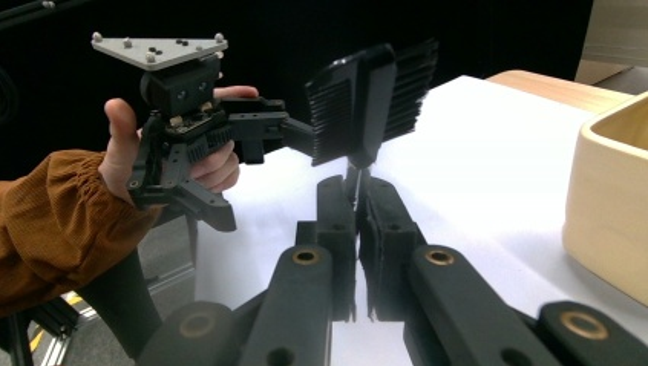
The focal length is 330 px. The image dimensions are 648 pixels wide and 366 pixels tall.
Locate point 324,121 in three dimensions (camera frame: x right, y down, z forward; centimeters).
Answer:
(0.0, -1.6, 8.7)

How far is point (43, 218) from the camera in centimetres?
29.2

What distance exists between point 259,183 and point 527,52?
3.278ft

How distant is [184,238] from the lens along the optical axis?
5.336 ft

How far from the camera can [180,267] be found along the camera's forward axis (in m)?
1.453

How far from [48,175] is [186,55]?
179 millimetres

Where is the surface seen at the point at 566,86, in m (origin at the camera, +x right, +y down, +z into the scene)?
(0.368, -0.147, 0.503)

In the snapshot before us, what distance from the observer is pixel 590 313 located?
55 mm

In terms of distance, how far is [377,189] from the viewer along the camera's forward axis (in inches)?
3.75

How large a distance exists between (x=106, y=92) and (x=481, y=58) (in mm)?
1025

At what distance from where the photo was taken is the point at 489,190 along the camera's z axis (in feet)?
1.111

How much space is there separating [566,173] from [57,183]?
1.557 feet

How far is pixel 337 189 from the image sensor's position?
9.7cm

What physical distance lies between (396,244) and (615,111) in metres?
0.220

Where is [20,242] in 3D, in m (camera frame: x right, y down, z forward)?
(-0.263, 0.052, 0.285)

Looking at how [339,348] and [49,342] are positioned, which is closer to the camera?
[339,348]

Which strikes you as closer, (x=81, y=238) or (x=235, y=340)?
(x=235, y=340)

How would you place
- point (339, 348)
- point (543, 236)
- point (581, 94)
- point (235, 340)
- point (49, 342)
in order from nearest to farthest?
point (235, 340) → point (339, 348) → point (543, 236) → point (581, 94) → point (49, 342)

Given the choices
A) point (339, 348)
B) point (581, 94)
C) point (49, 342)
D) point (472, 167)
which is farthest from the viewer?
point (49, 342)

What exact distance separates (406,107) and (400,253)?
0.040m

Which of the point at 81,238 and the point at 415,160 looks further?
the point at 415,160

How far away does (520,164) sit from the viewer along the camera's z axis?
35.7 centimetres

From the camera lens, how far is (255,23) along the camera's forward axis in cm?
72.4
